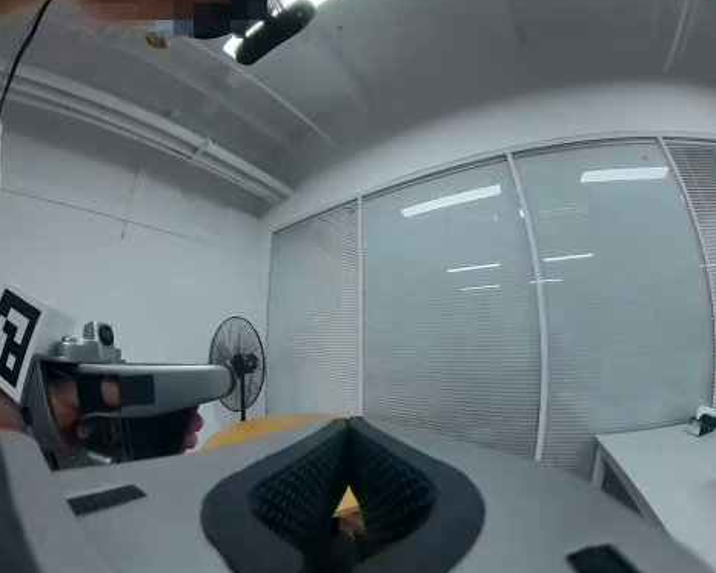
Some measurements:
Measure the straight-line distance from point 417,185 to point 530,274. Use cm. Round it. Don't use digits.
Ninety-four centimetres.
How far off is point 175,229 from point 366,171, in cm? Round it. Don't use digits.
One hundred seventy-four centimetres.
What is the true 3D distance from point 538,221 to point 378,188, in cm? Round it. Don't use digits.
One hundred ten centimetres.
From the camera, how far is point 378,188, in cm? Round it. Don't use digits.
One hundred seventy-one centimetres.
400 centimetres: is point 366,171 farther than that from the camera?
Nope.
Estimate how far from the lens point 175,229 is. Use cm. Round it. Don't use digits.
One hundred seventy-three centimetres.
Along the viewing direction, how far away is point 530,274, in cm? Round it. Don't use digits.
One hundred ten centimetres.
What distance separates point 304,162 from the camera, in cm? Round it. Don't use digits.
Two hundred thirty-two centimetres.
